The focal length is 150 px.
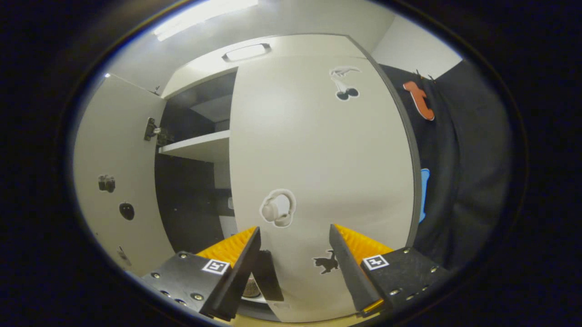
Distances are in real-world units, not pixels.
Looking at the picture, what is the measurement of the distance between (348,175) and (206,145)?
0.263 m

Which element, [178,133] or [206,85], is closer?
[206,85]

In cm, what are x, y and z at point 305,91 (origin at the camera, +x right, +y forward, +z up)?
(1.9, 17.9, 12.0)

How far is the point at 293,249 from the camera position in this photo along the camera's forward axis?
0.156 metres

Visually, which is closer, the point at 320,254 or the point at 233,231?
the point at 320,254

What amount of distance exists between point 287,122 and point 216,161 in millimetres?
417

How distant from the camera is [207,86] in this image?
0.808ft

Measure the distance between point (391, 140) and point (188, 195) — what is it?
49.6 centimetres

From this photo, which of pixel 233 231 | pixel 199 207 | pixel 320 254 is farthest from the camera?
pixel 233 231

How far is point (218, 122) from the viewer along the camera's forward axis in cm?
50.0

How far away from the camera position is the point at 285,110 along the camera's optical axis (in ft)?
0.584

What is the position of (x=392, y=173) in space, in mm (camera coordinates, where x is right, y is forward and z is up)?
(128, 155, -10)

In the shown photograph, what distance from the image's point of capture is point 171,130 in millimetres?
275

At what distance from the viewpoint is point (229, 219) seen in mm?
478

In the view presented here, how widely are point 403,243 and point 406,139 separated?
17.4cm

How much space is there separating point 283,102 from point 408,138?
187 mm

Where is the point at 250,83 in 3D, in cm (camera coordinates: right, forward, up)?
(-6.5, 19.2, 15.0)

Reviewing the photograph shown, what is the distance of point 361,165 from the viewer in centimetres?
16.0

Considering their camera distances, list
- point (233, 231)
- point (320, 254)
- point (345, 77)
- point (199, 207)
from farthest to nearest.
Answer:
point (233, 231), point (199, 207), point (345, 77), point (320, 254)

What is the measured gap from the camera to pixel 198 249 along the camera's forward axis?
0.318 metres

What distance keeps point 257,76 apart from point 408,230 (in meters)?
0.361

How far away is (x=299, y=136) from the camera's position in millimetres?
171

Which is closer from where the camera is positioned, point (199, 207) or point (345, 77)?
point (345, 77)
